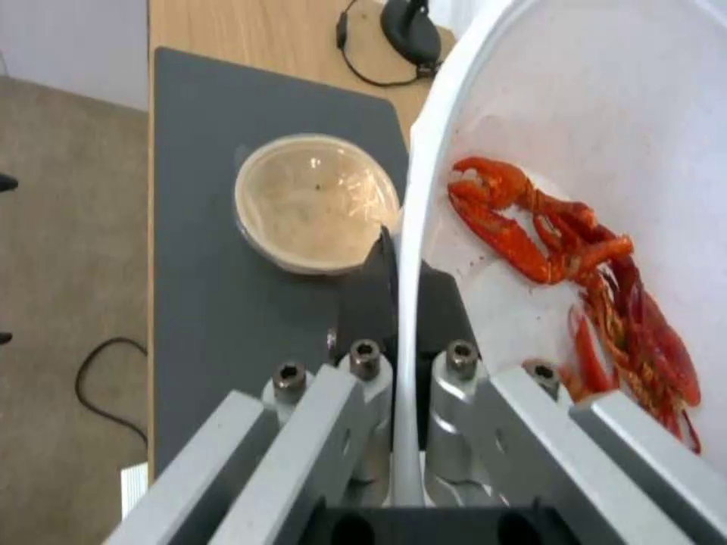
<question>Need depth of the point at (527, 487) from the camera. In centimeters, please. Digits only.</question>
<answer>7.1</answer>
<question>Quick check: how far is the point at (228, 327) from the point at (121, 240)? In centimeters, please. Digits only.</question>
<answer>102.6</answer>
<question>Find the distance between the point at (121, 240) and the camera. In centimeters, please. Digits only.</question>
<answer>119.2</answer>
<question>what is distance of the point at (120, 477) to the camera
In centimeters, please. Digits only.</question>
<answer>95.5</answer>
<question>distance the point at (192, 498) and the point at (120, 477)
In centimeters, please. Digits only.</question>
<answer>114.9</answer>
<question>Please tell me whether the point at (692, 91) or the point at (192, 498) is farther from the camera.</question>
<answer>point at (692, 91)</answer>
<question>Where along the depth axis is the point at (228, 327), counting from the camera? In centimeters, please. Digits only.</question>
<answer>40.4</answer>
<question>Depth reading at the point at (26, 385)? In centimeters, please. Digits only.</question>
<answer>95.4</answer>
